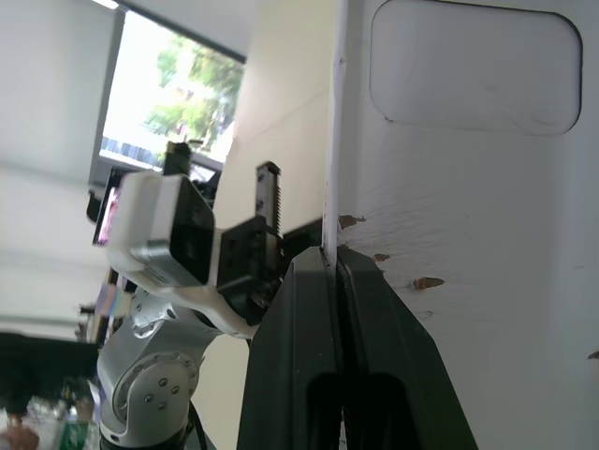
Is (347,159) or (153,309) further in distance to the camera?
(153,309)

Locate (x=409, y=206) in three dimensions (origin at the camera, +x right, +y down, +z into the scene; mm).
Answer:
(34, -5, 108)

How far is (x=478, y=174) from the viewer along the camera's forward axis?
0.368 ft

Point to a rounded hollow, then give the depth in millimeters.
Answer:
[473, 67], 117 millimeters

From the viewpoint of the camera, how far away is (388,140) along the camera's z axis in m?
0.111

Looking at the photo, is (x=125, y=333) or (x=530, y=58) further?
(x=125, y=333)

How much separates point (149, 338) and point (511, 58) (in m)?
0.236

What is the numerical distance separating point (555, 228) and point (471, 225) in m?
0.026

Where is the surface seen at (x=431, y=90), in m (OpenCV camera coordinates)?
(0.043, -0.042, 0.114)

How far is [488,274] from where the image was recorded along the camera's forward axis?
0.107 metres

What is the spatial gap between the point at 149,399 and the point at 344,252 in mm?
215

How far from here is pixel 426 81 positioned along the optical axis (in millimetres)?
114

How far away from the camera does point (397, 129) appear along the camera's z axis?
0.112 meters

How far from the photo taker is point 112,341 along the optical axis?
25.8cm

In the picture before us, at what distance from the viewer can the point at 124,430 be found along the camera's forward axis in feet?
0.784

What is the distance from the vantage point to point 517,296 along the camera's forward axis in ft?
0.350

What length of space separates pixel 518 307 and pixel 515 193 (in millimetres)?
34
